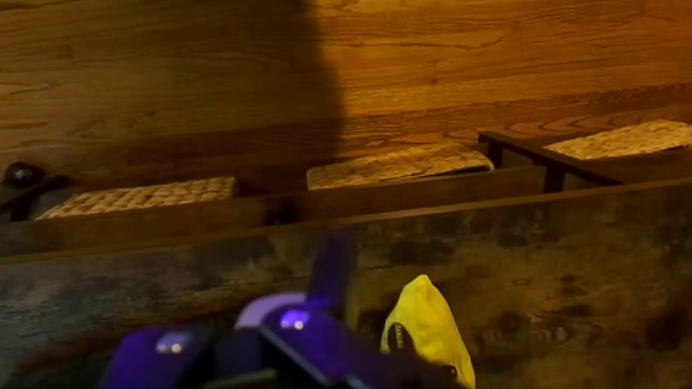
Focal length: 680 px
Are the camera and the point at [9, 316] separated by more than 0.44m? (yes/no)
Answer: yes
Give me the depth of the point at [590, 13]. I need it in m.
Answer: about 1.467m
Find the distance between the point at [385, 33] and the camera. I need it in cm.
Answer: about 144.7cm
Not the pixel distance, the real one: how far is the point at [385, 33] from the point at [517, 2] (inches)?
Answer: about 11.7in
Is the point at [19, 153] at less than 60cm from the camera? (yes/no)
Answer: no
